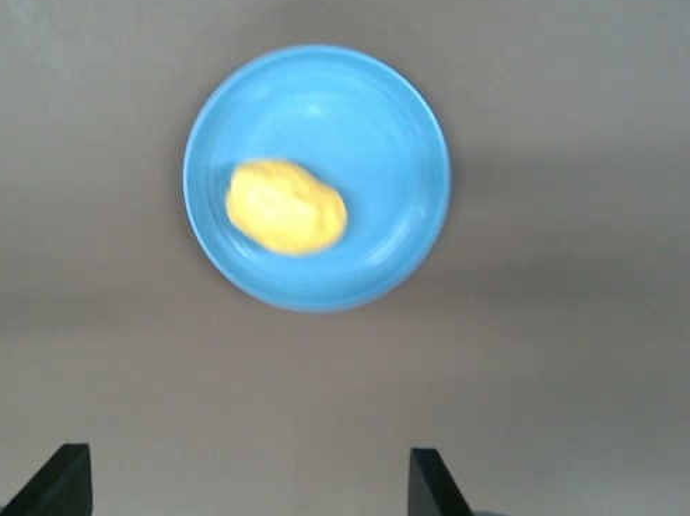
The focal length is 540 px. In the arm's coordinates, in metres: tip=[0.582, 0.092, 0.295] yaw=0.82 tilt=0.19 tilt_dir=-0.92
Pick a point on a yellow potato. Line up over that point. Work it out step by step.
Yellow potato: at (289, 210)
Spot straight below the gripper: (282, 244)
Offset right in the picture ~ 0.005 m
Offset up in the picture ~ 0.027 m
Picture right, in the arm's axes = (cos(yaw), sin(yaw)) = (cos(0.82), sin(0.82)) = (0.682, 0.731)
Picture up, in the arm's axes = (-sin(yaw), cos(yaw)) = (-0.731, 0.682)
Move = offset right * picture right + offset up * picture up = 0.005 * (0.682, 0.731) + 0.027 * (-0.731, 0.682) = (-0.016, 0.022) m
New position = tip + move = (0.582, 0.092) + (-0.016, 0.022) = (0.566, 0.114) m
Length of the move = sqrt((-0.016)**2 + 0.022**2) = 0.027 m
Lined up already (within 0.02 m)? 0.027 >= 0.02, so no
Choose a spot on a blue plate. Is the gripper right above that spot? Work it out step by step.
Blue plate: at (322, 108)
Spot straight below the gripper: (282, 244)
Offset right in the picture ~ 0.030 m
Offset up in the picture ~ 0.094 m
Picture right, in the arm's axes = (cos(yaw), sin(yaw)) = (cos(0.82), sin(0.82)) = (0.682, 0.731)
Picture up, in the arm's axes = (-sin(yaw), cos(yaw)) = (-0.731, 0.682)
Move = offset right * picture right + offset up * picture up = 0.030 * (0.682, 0.731) + 0.094 * (-0.731, 0.682) = (-0.048, 0.086) m
New position = tip + move = (0.582, 0.092) + (-0.048, 0.086) = (0.534, 0.178) m
Length of the move = sqrt((-0.048)**2 + 0.086**2) = 0.098 m
Lined up (within 0.02 m)? 0.098 >= 0.02, so no
